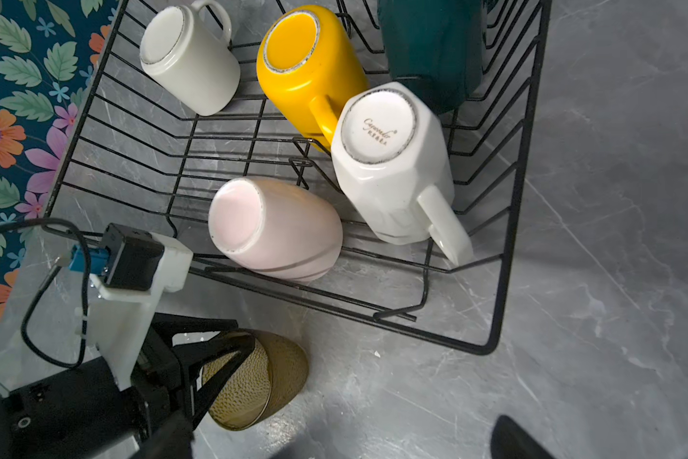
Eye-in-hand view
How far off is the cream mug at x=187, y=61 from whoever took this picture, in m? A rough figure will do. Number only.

0.36

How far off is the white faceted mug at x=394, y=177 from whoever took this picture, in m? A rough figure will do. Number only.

0.19

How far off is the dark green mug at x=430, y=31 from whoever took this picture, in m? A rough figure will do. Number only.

0.22

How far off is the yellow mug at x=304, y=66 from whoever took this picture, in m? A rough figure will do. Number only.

0.24

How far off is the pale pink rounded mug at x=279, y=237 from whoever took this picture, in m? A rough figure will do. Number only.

0.24

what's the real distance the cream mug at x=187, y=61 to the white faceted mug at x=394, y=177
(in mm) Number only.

296

